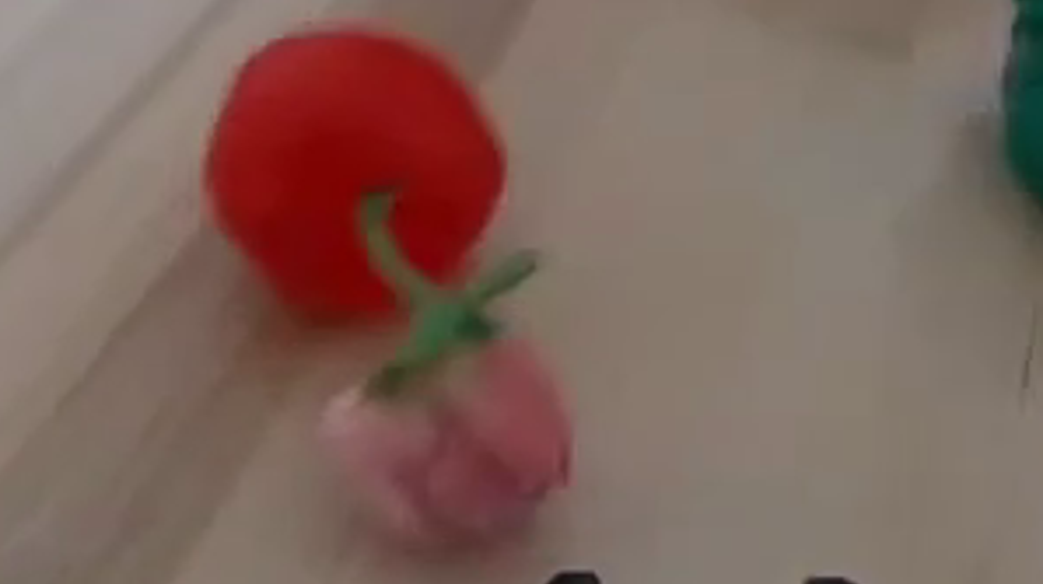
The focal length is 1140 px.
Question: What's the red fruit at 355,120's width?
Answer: Roughly 3.8cm.

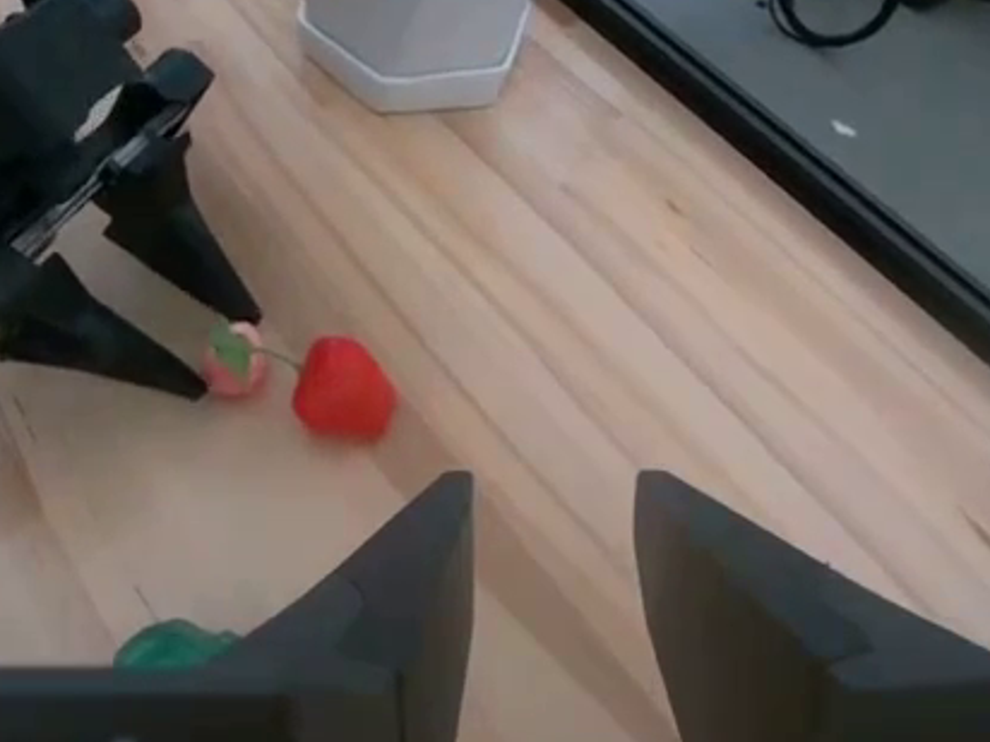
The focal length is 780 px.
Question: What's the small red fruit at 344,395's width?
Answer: Roughly 3.8cm.

